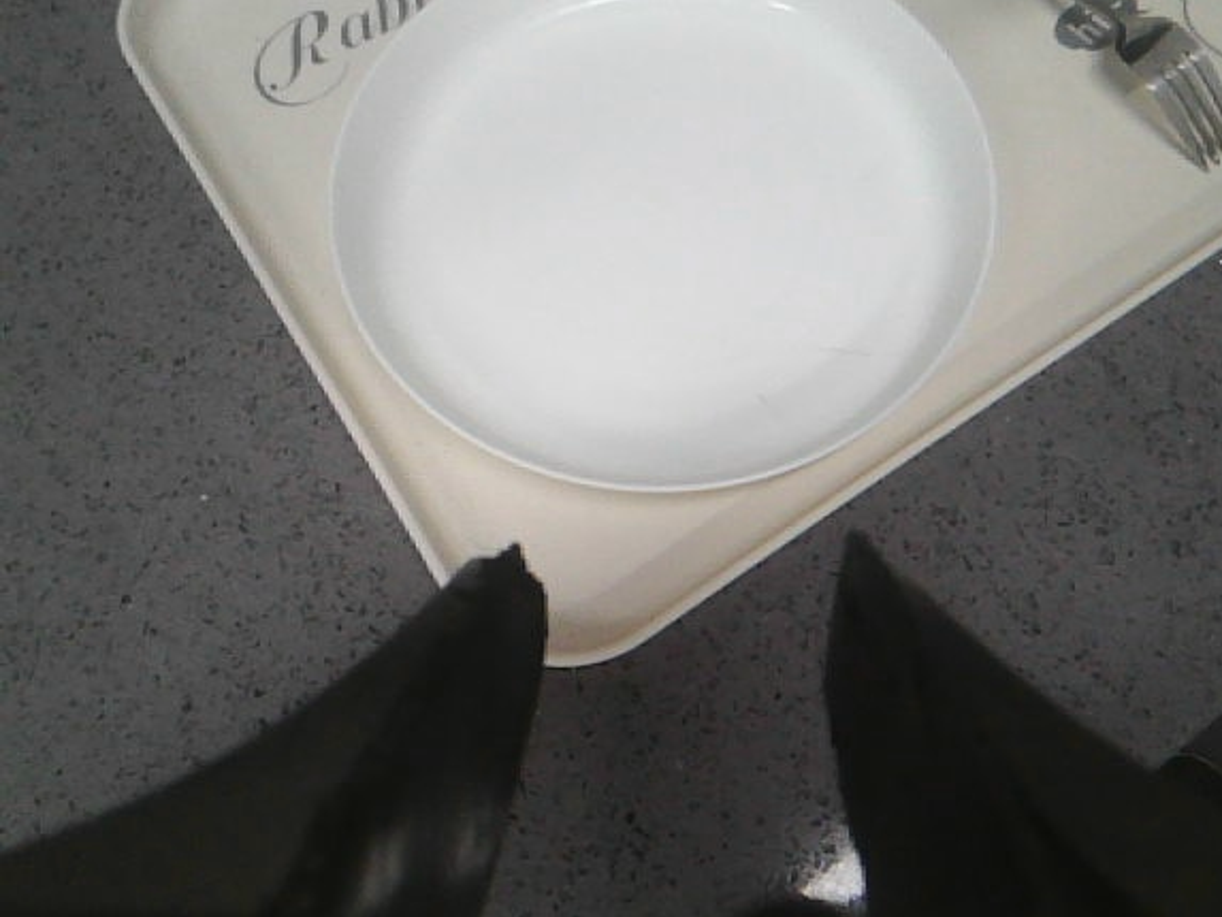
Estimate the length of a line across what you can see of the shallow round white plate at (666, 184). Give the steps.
Actual size ≈ 18.4 cm
Edge pixels: (333, 210), (992, 210)
Size in the image = 992 − 333 = 659 px
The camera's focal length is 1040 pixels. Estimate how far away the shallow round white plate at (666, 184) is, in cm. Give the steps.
Distance = focal length × actual size ÷ size in the image = 1040 × 18.4 ÷ 659 = 29.0 cm
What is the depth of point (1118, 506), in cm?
27.7
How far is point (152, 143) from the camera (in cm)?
32.1
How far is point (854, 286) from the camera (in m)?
0.300
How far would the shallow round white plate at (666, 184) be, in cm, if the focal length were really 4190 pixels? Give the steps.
Distance = focal length × actual size ÷ size in the image = 4190 × 18.4 ÷ 659 = 117.0 cm
